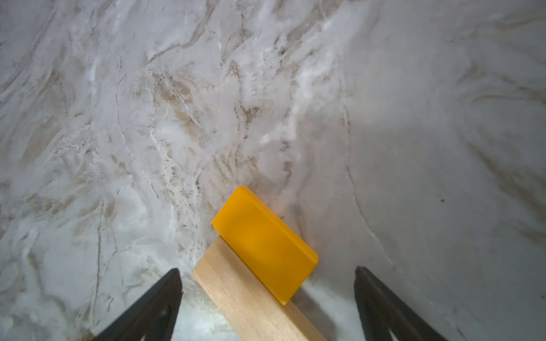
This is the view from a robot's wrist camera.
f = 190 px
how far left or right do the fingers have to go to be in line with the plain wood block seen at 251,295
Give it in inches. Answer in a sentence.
The left/right gap between the gripper fingers and the plain wood block seen at 251,295 measures 0.4 inches left.

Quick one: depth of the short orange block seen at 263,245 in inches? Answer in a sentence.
The short orange block seen at 263,245 lies at roughly 4.1 inches from the camera.

